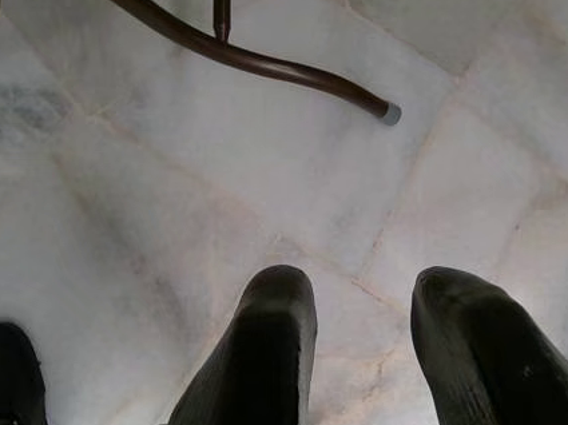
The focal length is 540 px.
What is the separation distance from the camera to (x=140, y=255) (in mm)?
676

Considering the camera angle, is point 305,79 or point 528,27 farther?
point 528,27

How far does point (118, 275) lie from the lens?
672mm

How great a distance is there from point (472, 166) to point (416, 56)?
0.535ft

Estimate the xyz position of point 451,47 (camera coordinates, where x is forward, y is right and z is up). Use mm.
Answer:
(721, 222, 218)

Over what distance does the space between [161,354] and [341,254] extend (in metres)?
0.252

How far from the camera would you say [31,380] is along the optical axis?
628 mm

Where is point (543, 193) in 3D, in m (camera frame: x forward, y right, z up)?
(0.683, 0.334, 0.025)

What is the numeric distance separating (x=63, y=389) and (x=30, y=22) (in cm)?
47.1

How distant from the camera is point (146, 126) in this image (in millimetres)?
704

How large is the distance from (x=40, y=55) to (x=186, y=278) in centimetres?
34.7

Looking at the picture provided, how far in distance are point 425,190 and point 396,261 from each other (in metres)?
0.099

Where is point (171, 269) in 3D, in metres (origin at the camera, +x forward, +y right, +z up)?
(0.672, -0.138, -0.071)

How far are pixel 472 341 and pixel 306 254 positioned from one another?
606mm

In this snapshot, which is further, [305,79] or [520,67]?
[520,67]

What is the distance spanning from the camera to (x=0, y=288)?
67.3 centimetres

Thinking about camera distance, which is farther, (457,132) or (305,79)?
(457,132)

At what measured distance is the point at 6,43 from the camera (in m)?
0.727

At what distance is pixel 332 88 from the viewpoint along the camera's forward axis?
0.626m

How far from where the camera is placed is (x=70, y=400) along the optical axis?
2.120ft

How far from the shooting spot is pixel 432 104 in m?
0.706
